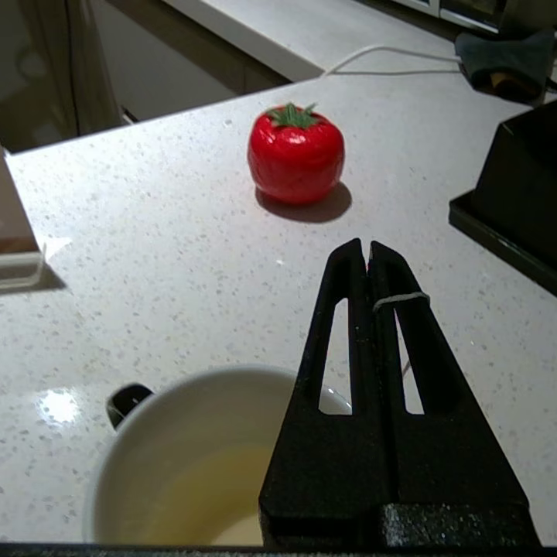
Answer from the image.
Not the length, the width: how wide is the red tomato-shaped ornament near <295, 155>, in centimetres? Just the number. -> 7.3
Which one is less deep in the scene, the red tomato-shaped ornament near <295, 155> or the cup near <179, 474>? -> cup
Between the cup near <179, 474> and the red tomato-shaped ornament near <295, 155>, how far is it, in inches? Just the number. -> 9.8
